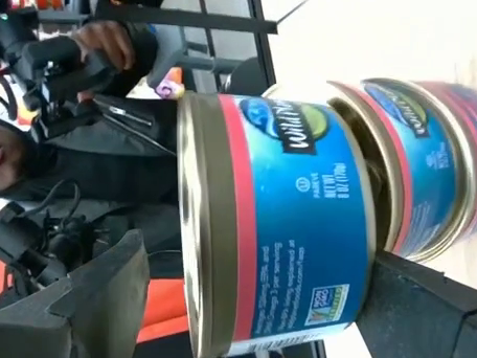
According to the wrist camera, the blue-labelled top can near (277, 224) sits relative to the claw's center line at two centimetres up.
